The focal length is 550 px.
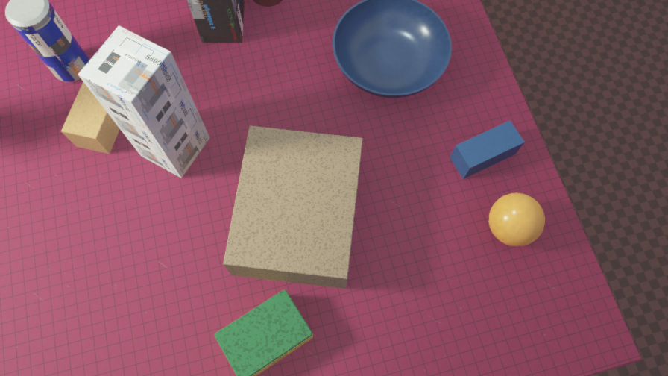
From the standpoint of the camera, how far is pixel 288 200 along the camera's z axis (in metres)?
0.667

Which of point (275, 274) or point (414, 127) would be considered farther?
point (414, 127)

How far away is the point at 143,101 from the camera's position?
572 millimetres

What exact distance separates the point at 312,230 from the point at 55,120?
40.9 cm

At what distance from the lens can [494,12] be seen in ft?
6.140

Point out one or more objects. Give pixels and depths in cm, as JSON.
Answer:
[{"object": "block", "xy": [486, 149], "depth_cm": 72.1}, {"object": "box", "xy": [294, 207], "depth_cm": 66.4}, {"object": "bowl", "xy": [391, 47], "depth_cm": 81.6}, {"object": "can", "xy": [48, 37], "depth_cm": 70.1}]

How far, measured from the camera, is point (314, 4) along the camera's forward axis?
84.7 cm

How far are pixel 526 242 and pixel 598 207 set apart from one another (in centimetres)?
109.8

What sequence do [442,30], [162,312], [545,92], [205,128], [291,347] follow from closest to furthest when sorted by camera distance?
[291,347]
[162,312]
[205,128]
[442,30]
[545,92]

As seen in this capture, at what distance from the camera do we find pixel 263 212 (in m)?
0.661

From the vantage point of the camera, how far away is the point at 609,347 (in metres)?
0.672

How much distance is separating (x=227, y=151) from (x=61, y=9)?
0.356 meters

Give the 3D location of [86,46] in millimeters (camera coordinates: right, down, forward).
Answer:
(-365, -208, 816)

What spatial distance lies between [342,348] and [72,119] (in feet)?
1.483

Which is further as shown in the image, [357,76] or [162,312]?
[357,76]

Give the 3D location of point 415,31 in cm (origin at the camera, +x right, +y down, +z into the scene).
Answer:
(12.0, -23.0, 81.6)

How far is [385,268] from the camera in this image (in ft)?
2.308

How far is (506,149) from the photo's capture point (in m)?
0.721
